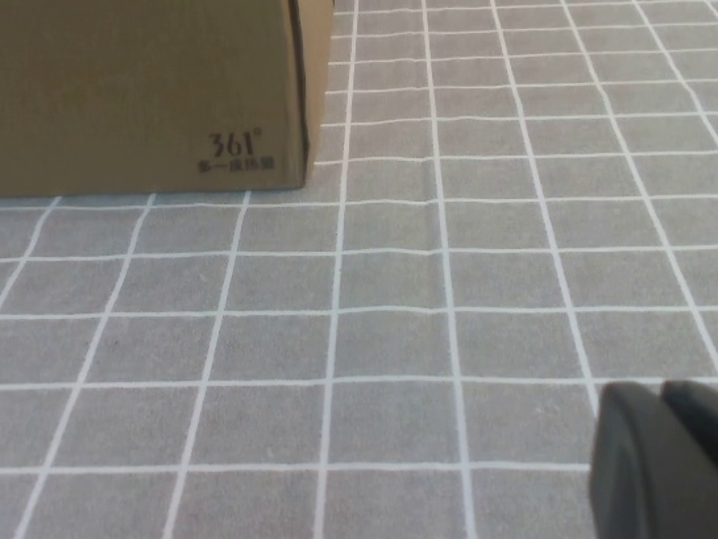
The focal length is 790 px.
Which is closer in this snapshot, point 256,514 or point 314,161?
point 256,514

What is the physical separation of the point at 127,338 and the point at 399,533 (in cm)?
14.1

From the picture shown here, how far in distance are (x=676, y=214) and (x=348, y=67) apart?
0.738ft

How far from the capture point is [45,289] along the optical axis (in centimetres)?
34.6

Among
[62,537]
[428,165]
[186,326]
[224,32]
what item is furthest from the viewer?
[428,165]

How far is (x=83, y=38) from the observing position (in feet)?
1.177

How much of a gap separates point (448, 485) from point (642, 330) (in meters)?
0.108

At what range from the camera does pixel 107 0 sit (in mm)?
347

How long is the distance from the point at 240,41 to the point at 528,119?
0.561 feet

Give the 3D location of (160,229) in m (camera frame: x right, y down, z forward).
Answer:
(-0.095, -0.019, 0.376)

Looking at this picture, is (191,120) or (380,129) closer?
(191,120)

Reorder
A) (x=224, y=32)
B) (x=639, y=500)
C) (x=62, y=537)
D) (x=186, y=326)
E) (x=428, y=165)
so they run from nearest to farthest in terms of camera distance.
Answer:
1. (x=639, y=500)
2. (x=62, y=537)
3. (x=186, y=326)
4. (x=224, y=32)
5. (x=428, y=165)

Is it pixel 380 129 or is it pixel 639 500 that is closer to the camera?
pixel 639 500

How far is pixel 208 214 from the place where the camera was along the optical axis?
384 millimetres

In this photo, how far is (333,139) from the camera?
1.427 ft

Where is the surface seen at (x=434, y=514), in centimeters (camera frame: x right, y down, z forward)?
(2.4, 7.8, 25.2)

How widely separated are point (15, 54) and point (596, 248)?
27.6 cm

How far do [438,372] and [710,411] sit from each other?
0.198 metres

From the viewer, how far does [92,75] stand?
0.371 m

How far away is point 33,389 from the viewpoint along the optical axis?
0.301 meters

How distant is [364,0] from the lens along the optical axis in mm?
583

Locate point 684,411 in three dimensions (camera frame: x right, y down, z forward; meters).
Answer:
(0.042, 0.018, 0.102)

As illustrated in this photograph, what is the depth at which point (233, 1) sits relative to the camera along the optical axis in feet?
1.137
